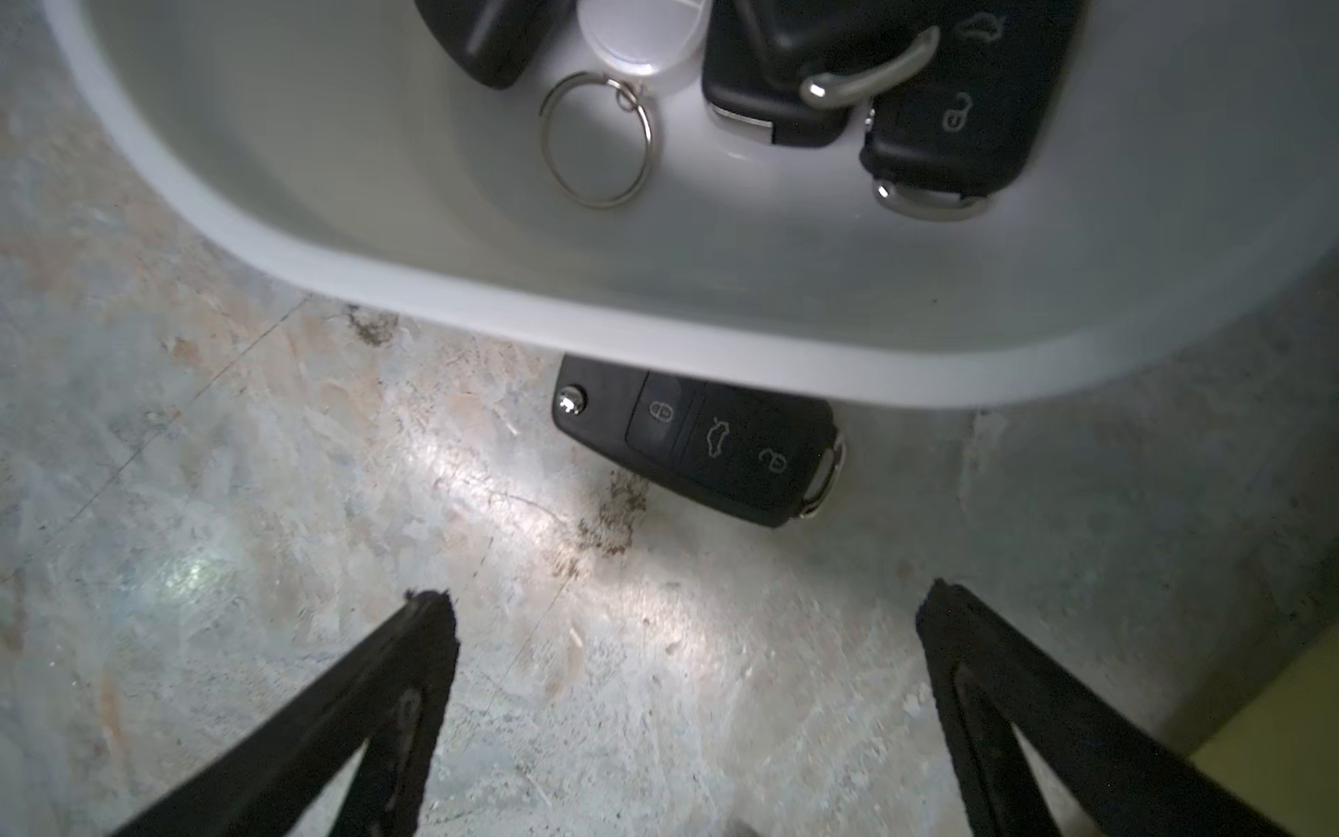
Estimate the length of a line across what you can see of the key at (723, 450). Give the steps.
Physical size ≈ 7.3 cm
Edges: (554, 422), (836, 470)
Size in the image = √((836 − 554)² + (470 − 422)²) = 286 px
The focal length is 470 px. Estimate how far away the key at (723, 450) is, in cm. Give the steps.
Distance = focal length × physical size / size in the image = 470 × 7.3 / 286 = 12.0 cm
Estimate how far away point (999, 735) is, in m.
0.080
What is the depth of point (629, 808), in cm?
13.4
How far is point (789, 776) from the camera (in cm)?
12.9
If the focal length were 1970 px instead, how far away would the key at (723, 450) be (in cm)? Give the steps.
Distance = focal length × physical size / size in the image = 1970 × 7.3 / 286 = 50.3 cm
